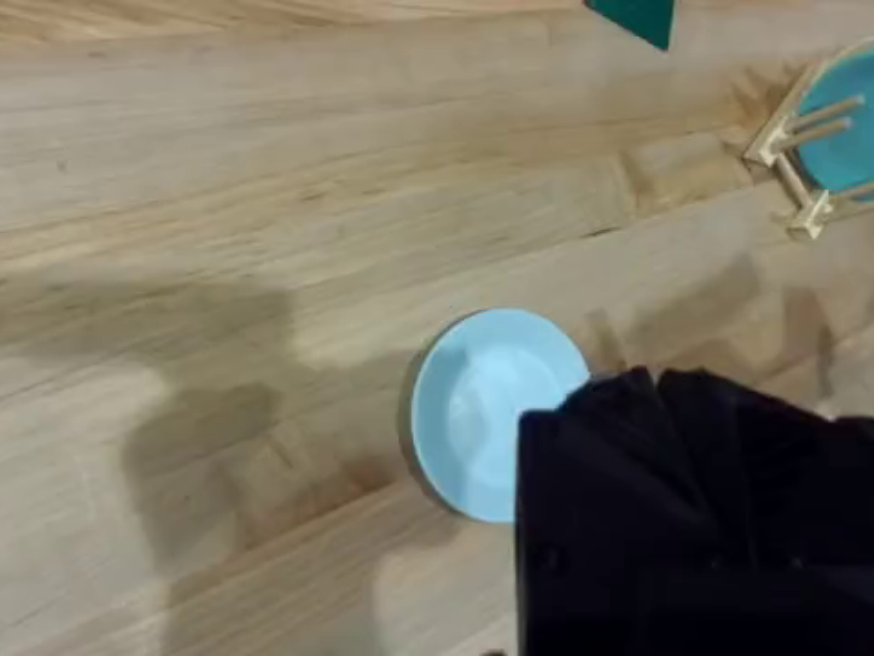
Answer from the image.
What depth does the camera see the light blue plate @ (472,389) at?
Roughly 35.4cm.

